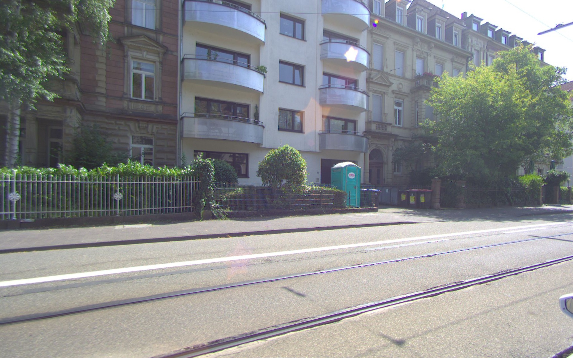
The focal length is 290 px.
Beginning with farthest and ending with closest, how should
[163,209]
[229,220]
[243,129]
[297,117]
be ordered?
[297,117] → [243,129] → [163,209] → [229,220]

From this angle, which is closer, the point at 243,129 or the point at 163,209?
the point at 163,209

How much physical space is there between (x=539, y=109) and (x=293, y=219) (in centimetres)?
2268

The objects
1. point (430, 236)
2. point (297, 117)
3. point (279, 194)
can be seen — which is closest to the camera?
point (430, 236)

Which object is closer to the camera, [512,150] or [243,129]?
[243,129]

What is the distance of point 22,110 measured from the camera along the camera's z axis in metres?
11.2

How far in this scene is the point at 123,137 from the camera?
47.2ft

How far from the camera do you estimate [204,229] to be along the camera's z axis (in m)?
7.96

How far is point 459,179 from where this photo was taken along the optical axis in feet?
59.0

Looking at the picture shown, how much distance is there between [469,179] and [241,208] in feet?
53.6

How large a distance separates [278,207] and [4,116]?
11977 millimetres

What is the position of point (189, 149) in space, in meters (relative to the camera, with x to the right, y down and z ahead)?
(-5.35, -1.62, 15.89)

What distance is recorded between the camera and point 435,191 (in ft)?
54.9

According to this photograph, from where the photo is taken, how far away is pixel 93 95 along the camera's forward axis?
1372cm

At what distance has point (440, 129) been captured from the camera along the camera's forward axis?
22471mm

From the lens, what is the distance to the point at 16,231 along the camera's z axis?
7133 mm

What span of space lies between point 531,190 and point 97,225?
2801 cm

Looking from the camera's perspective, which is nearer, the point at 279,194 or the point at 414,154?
the point at 279,194

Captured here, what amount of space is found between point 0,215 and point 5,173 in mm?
1084

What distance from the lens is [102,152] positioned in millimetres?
11960

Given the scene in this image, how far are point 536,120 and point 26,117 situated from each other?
2732 cm

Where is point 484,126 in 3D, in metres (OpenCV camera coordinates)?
(12.20, -3.30, 18.29)

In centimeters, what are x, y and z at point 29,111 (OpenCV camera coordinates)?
(-995, -258, 1127)
